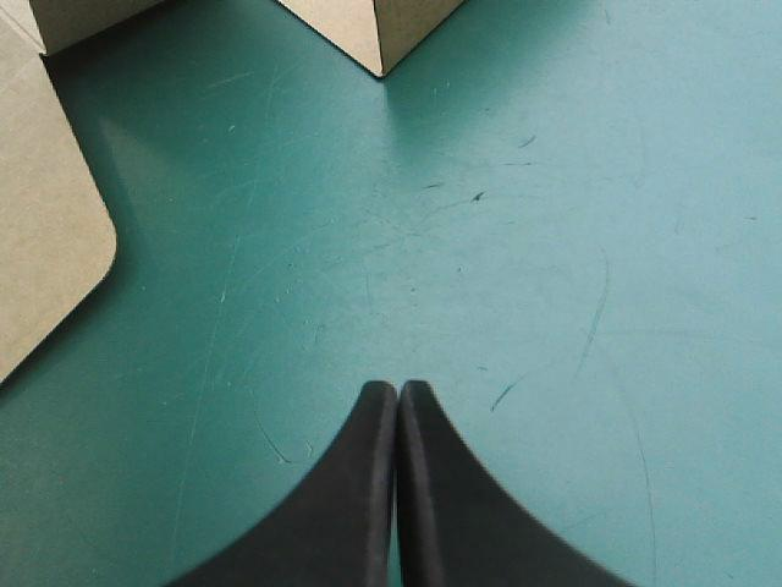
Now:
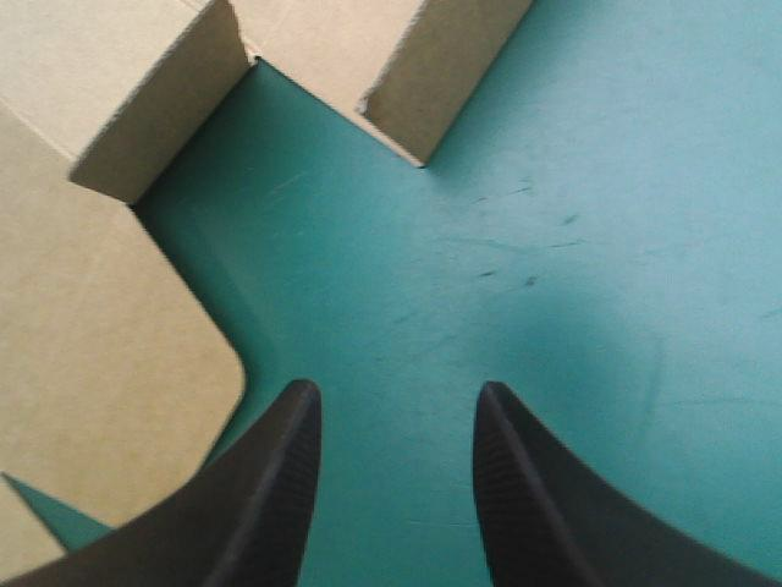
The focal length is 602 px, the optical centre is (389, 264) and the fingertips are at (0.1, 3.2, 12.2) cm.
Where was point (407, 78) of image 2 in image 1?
out of view
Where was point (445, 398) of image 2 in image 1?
[358, 312]
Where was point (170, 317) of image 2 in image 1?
[46, 178]
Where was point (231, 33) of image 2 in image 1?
out of view
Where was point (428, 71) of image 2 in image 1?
out of view
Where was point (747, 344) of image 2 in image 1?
[700, 275]
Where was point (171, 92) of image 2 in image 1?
out of view
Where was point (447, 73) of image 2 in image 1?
out of view
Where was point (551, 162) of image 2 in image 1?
[515, 88]
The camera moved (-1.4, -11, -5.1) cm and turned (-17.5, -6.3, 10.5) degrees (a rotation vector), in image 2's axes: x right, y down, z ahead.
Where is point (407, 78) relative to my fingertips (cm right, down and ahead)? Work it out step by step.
Match in image 1: out of view, so can't triangulate
Estimated depth ≈ 21.8 cm
Right of the camera = (x − centre x) × depth / focal length = (407 − 389) × 21.8 / 602 = 0.7 cm
Down from the camera = (y − centre y) × depth / focal length = (78 − 264) × 21.8 / 602 = -6.7 cm
From the fingertips = (right, down, depth) − fingertips = (0.7, -6.7, 21.8) − (0.1, 3.2, 12.2) = (0.6, -9.9, 9.6) cm
If I closed now, would that point be between the fingertips? no
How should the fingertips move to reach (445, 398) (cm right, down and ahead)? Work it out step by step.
Match in image 1: (358, 312)
Lens distortion: small
Corrected for the turn = (358, 312) rotated by (17.5, 6.3, -10.5) degrees = (417, 125)
Shift in y = 125 − 398 = -273 px
Pixels from centre = 125 − 264 = -139 px
Depth = (focal length × move down − pixels from centre × move ahead) / shift = (602 × (-11) − (-139) × (-5.1)) / (-273) = (-6622 − 708.9) / (-273) = -7330.9 / (-273) = 26.9 cm
Right of the camera = (x − centre x) × depth / focal length = (445 − 389) × 26.9 / 602 = 2.5 cm
Down from the camera = (y − centre y) × depth / focal length = (398 − 264) × 26.9 / 602 = 6.0 cm
From the fingertips = (right, down, depth) − fingertips = (2.5, 6.0, 26.9) − (0.1, 3.2, 12.2) = (2.4, 2.8, 14.7) cm
If I closed now, would that point be between the fingertips? no
